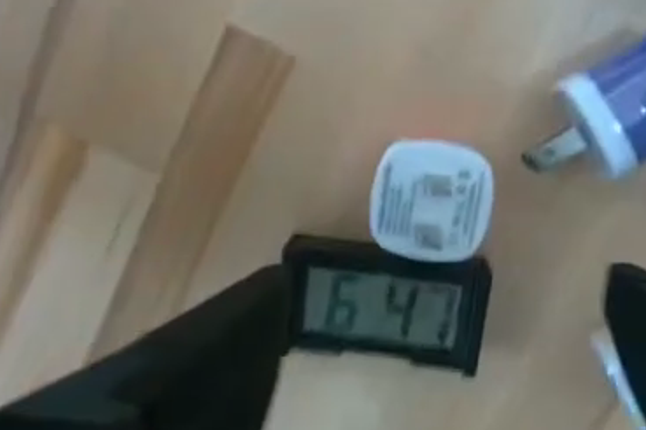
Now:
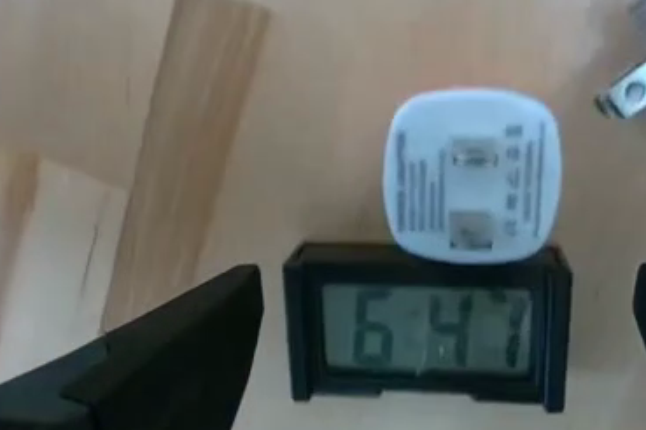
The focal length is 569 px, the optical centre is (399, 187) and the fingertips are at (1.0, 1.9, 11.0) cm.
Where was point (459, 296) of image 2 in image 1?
[409, 285]
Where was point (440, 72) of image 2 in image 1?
[414, 119]
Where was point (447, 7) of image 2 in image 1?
[425, 74]
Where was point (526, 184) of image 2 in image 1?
[467, 210]
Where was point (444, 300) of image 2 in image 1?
[398, 287]
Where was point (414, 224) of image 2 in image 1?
[388, 229]
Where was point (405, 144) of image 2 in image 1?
[390, 174]
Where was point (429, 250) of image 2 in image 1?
[397, 248]
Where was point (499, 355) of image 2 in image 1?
[433, 332]
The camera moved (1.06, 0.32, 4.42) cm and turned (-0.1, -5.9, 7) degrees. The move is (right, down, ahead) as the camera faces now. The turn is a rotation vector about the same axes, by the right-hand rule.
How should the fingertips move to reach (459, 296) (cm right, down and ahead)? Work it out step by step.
Same point in image 1: (409, 285)
Lens distortion: small
With the camera's turn undone = (409, 285) rotated by (0.1, 5.9, -7) degrees = (480, 279)
Parallax in x = 480 - 459 = 21 px
Pixels from centre = 480 - 399 = 81 px
Depth = (focal length * move right - pixels from centre * move ahead) / parallax = (569 * 1.06 - 81 * 4.42) / 21 = (603.14 - 358.02) / 21 = 245.12 / 21 = 11.7 cm
Right of the camera = (x - centre x) * depth / focal length = (459 - 399) * 11.7 / 569 = 1.2 cm
Down from the camera = (y - centre y) * depth / focal length = (296 - 187) * 11.7 / 569 = 2.2 cm
From the fingertips = (right, down, depth) - fingertips = (1.2, 2.2, 11.7) - (1.0, 1.9, 11.0) = (0.2, 0.3, 0.7) cm
If I closed now, would that point be between the fingertips? maybe
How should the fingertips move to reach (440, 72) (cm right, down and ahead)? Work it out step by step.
Same point in image 1: (414, 119)
Lens distortion: small
With the camera's turn undone = (414, 119) rotated by (0.1, 5.9, -7) degrees = (464, 113)
Parallax in y = 113 - 72 = 41 px
Pixels from centre = 113 - 187 = -74 px
Depth = (focal length * move down - pixels from centre * move ahead) / parallax = (569 * 0.32 - (-74) * 4.42) / 41 = (182.08 - (-327.08)) / 41 = 509.16 / 41 = 12.4 cm
Right of the camera = (x - centre x) * depth / focal length = (440 - 399) * 12.4 / 569 = 0.9 cm
Down from the camera = (y - centre y) * depth / focal length = (72 - 187) * 12.4 / 569 = -2.5 cm
From the fingertips = (right, down, depth) - fingertips = (0.9, -2.5, 12.4) - (1.0, 1.9, 11.0) = (-0.1, -4.4, 1.4) cm
If I closed now, would that point be between the fingertips? no
